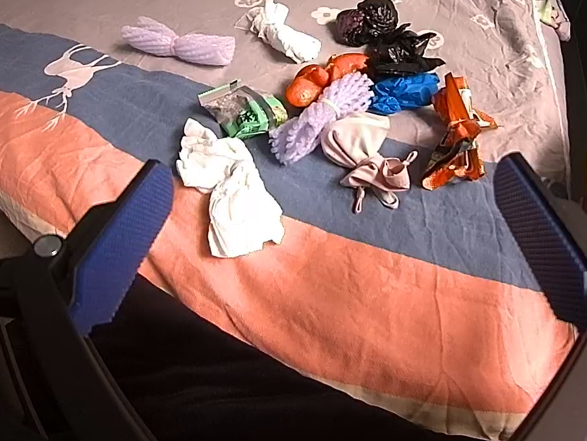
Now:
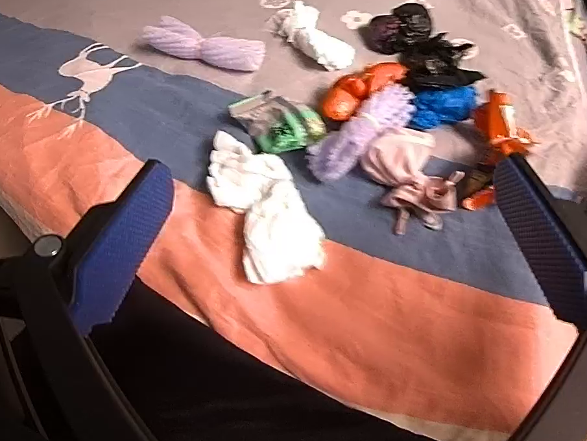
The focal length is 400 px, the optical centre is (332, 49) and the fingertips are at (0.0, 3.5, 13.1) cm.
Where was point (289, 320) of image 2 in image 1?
[249, 292]
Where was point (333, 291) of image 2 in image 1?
[290, 265]
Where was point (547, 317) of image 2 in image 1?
[510, 296]
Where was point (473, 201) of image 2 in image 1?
[431, 180]
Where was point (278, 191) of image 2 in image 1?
[239, 171]
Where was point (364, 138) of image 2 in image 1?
[321, 121]
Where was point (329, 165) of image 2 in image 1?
[289, 148]
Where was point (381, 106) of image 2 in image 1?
[341, 93]
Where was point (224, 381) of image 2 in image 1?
[181, 345]
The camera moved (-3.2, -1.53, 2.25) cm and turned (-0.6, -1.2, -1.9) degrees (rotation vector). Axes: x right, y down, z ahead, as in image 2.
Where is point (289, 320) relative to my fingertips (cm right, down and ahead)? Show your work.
Match in image 1: (249, 292)
Lens distortion: too large to triangulate
Depth by eye ≈ 23.2 cm
Right of the camera ≈ -3.0 cm
Down from the camera ≈ 18.9 cm
From the fingertips = (right, down, depth) - fingertips = (-3.0, 18.9, 23.2) - (0.0, 3.5, 13.1) = (-3.0, 15.4, 10.1) cm
If I closed now, would that point be between the fingertips? no
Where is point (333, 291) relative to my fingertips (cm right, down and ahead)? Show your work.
Match in image 1: (290, 265)
Lens distortion: too large to triangulate
Depth by eye ≈ 25.4 cm
Right of the camera ≈ 0.0 cm
Down from the camera ≈ 17.7 cm
From the fingertips = (right, down, depth) - fingertips = (0.0, 17.7, 25.4) - (0.0, 3.5, 13.1) = (0.0, 14.2, 12.3) cm
If I closed now, would that point be between the fingertips? no
